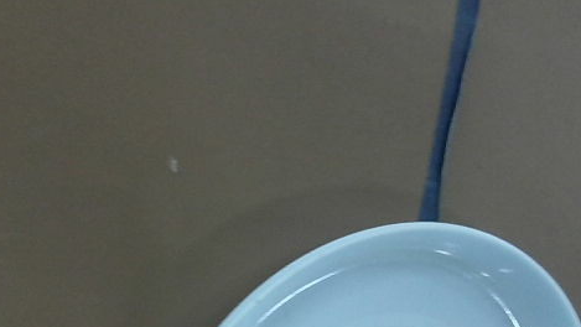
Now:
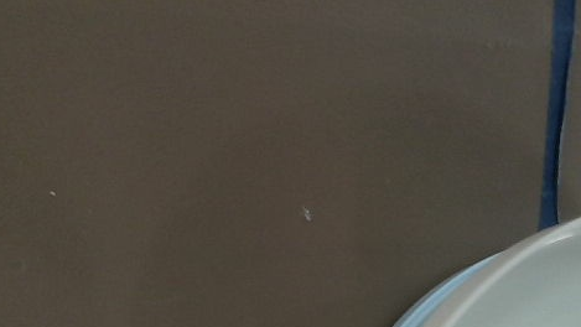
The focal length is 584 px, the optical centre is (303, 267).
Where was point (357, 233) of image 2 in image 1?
[227, 193]
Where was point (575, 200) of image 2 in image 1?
[456, 194]
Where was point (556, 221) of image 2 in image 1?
[438, 213]
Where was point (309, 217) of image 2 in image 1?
[175, 168]
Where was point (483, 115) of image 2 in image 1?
[375, 92]
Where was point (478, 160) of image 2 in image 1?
[365, 137]
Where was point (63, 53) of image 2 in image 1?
out of view
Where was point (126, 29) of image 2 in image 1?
out of view
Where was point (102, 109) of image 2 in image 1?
out of view
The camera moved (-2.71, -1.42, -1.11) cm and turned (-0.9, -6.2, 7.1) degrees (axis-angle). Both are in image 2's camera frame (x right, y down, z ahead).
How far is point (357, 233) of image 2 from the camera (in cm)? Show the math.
Match in image 1: (227, 193)
Lens distortion: small
Corrected for the turn = (227, 193) rotated by (0.9, 6.2, -7.1) degrees = (281, 190)
Shift in x = 281 - 357 = -76 px
Pixels from centre = 281 - 303 = -22 px
Depth = (focal length · move right - pixels from centre · move ahead) / shift = (584 · (-2.71) - (-22) · (-1.11)) / (-76) = (-1582.64 - 24.42) / (-76) = -1607.06 / (-76) = 21.1 cm
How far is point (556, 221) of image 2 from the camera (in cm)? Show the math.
Match in image 1: (438, 213)
Lens distortion: small
Corrected for the turn = (438, 213) rotated by (0.9, 6.2, -7.1) degrees = (498, 181)
Shift in x = 498 - 556 = -58 px
Pixels from centre = 498 - 303 = 195 px
Depth = (focal length · move right - pixels from centre · move ahead) / shift = (584 · (-2.71) - 195 · (-1.11)) / (-58) = (-1582.64 - (-216.45)) / (-58) = -1366.19 / (-58) = 23.6 cm
